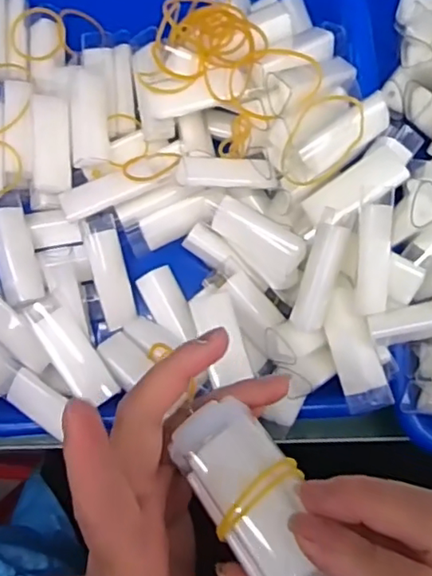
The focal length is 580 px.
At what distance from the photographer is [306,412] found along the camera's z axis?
0.31m

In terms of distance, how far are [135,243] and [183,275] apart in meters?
0.04

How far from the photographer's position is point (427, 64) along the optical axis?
1.067ft

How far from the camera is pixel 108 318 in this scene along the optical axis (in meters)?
0.33

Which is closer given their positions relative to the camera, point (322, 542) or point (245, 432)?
point (322, 542)

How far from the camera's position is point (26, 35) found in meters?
0.35

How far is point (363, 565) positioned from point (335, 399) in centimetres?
13.3

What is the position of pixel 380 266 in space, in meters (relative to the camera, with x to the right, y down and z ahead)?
(0.083, -0.011, 0.300)

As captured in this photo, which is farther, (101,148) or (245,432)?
(101,148)

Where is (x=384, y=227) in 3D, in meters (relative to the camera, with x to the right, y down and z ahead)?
(0.084, -0.030, 0.295)

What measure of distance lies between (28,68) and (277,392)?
253 mm

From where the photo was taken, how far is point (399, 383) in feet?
1.07

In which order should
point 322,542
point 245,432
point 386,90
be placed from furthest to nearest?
point 386,90, point 245,432, point 322,542

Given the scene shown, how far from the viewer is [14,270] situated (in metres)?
0.32

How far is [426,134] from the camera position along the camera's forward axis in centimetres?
33.8

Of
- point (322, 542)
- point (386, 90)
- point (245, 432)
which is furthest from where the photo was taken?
point (386, 90)

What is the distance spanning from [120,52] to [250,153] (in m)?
0.11

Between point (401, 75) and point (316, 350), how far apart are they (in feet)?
0.53

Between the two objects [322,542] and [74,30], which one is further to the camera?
[74,30]

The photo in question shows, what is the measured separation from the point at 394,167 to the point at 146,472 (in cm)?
20.2

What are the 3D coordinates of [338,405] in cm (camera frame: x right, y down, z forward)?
(6.3, 6.1, 30.9)

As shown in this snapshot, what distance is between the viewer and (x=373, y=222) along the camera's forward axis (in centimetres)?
29.2

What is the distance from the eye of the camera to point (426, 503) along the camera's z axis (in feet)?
0.60
